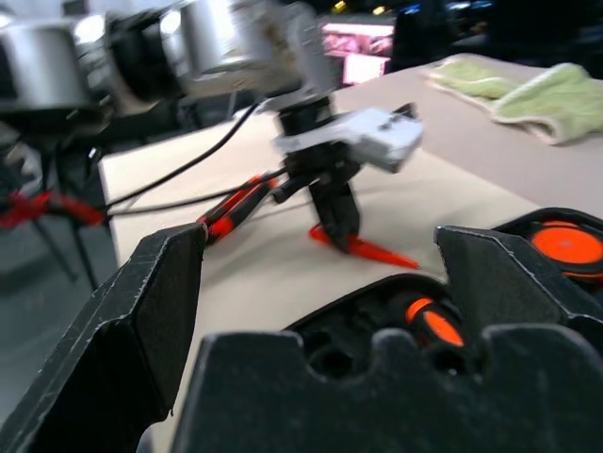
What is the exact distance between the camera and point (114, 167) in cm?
56.0

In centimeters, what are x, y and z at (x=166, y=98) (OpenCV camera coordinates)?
(-9.6, -9.1, 27.1)

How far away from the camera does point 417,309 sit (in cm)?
25.1

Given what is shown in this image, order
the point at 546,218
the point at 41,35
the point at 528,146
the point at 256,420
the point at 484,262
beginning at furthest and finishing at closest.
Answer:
the point at 528,146 > the point at 546,218 > the point at 41,35 > the point at 484,262 > the point at 256,420

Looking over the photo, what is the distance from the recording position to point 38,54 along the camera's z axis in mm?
225

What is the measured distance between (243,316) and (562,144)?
1.401 ft

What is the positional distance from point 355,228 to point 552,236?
5.90 inches

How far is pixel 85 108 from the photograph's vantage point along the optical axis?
24.2 centimetres

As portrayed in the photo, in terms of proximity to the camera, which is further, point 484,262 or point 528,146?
point 528,146

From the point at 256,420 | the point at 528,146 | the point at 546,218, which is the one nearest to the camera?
the point at 256,420

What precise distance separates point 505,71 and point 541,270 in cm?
73.6

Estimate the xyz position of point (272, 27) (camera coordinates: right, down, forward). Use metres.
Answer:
(-0.016, -0.124, 0.235)

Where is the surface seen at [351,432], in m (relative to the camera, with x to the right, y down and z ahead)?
(0.006, 0.022, 0.040)

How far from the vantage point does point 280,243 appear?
0.361 metres

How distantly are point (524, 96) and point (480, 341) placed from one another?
581mm

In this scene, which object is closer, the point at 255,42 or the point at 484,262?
the point at 484,262

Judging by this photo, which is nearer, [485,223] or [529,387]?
[529,387]

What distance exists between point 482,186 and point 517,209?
48mm

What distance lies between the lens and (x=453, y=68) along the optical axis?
0.687 meters

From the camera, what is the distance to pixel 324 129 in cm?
27.4

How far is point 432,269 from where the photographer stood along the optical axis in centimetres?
30.7

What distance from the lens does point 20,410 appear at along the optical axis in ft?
0.163
